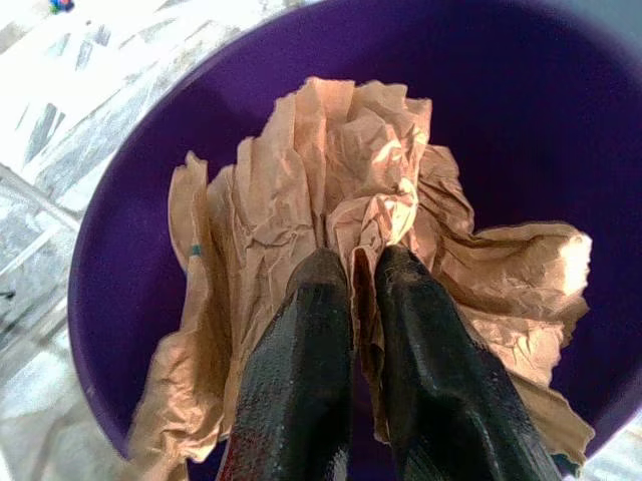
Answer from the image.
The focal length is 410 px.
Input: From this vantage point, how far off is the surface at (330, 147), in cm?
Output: 12.7
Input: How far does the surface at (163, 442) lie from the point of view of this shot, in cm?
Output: 9.3
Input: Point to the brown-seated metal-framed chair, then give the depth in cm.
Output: not in the image
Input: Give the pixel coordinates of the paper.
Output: (302, 210)
